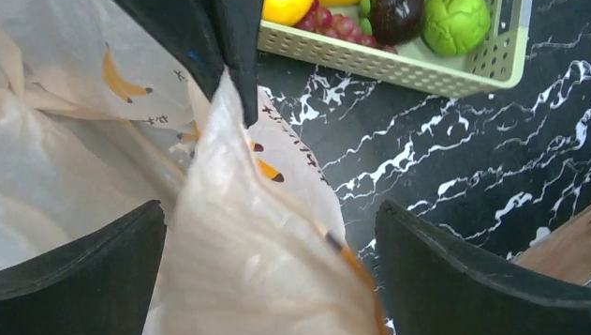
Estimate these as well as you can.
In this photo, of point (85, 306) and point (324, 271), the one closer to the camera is point (85, 306).
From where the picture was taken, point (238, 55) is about 12.2 cm away.
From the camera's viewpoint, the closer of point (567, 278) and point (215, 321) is point (215, 321).
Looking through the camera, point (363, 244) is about 43.6 cm away.
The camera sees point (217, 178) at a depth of 12.1 cm.
